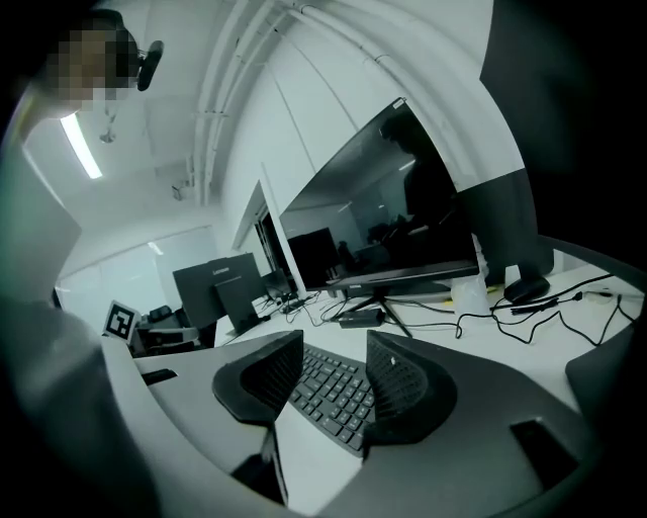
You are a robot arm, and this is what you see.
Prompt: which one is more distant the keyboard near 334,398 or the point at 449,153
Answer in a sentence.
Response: Looking at the keyboard near 334,398 and the point at 449,153, the one further back is the point at 449,153.

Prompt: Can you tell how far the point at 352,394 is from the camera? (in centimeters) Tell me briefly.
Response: The point at 352,394 sits 19.1 cm from the camera.

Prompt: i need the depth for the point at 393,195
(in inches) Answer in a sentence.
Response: In camera coordinates, the point at 393,195 has a depth of 11.2 in.

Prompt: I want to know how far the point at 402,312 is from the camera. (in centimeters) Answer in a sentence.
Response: The camera is separated from the point at 402,312 by 38.5 cm.

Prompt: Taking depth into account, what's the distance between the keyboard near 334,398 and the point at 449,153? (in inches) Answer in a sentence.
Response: The direct distance between the keyboard near 334,398 and the point at 449,153 works out to 22.9 in.

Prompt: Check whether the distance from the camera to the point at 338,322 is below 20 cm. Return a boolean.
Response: false

